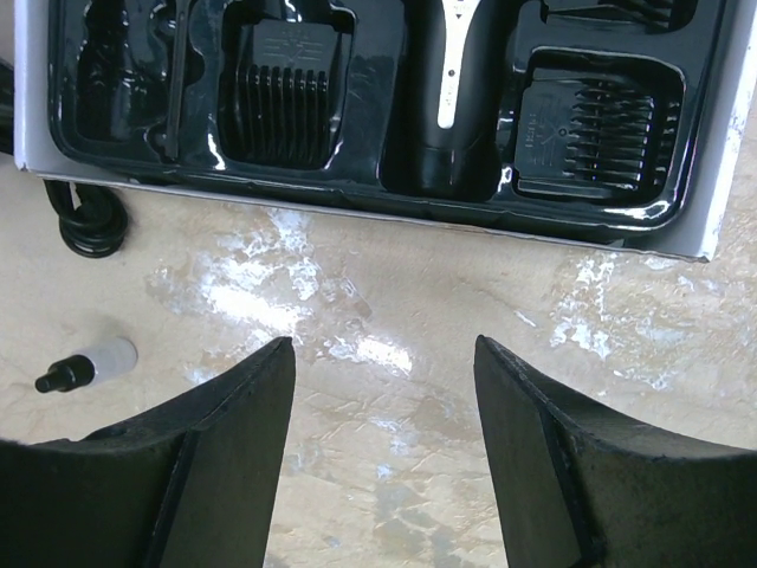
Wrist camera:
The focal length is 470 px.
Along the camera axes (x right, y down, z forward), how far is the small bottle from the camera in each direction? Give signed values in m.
-0.146, 0.035, 0.244
